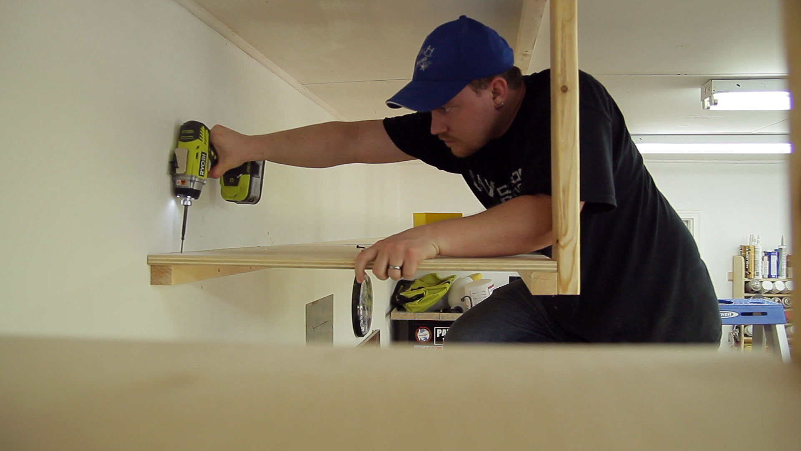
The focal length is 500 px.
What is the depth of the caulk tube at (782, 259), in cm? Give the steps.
Edges: (782, 235), (782, 278)
Physical span ≈ 39.5 cm
Span in pixels = 278 − 235 = 43 px
Distance = focal length × physical span / span in pixels = 500 × 39.5 / 43 = 459.3 cm
